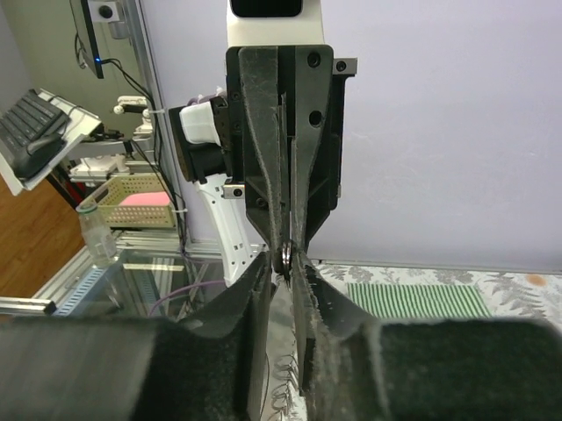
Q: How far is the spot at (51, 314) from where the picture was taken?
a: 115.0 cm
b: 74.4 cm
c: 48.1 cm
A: b
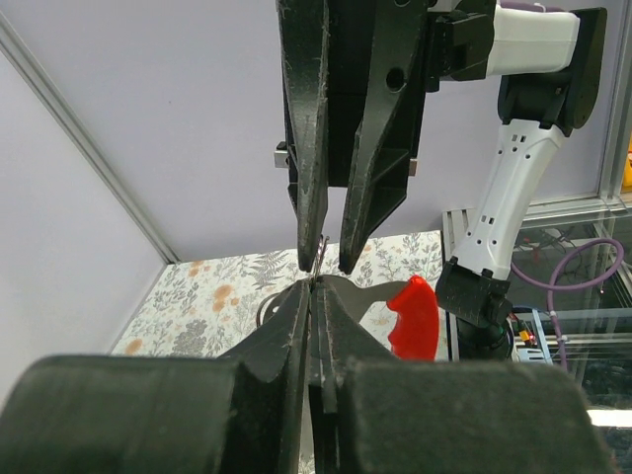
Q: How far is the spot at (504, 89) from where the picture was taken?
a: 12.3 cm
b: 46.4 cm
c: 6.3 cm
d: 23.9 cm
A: b
